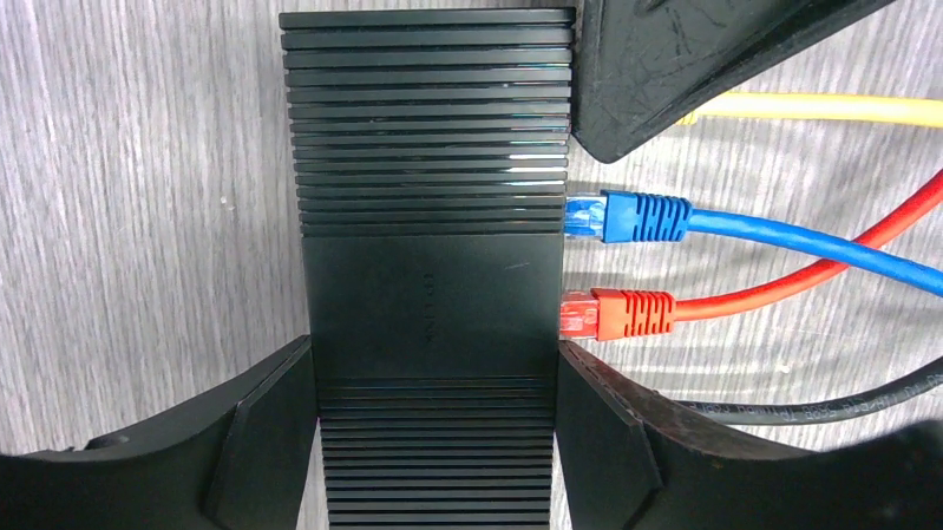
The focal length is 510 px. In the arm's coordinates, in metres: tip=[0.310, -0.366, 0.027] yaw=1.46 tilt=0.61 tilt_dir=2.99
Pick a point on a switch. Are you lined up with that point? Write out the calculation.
Switch: pixel (432, 177)
Spot straight below the gripper: (431, 347)
Offset right in the picture ≈ 0.000 m
Offset up in the picture ≈ 0.049 m
Picture right, in the arm's axes = (cos(yaw), sin(yaw)) = (cos(1.46), sin(1.46)) = (0.111, 0.994)
Picture up, in the arm's axes = (-sin(yaw), cos(yaw)) = (-0.994, 0.111)
Move = offset right × picture right + offset up × picture up = 0.000 × (0.111, 0.994) + 0.049 × (-0.994, 0.111) = (-0.049, 0.005) m
Goal = tip + move = (0.310, -0.366) + (-0.049, 0.005) = (0.261, -0.361) m
Distance to move = √((-0.049)² + 0.005²) = 0.049 m
Lined up (within 0.02 m)? 0.049 ≥ 0.02, so no
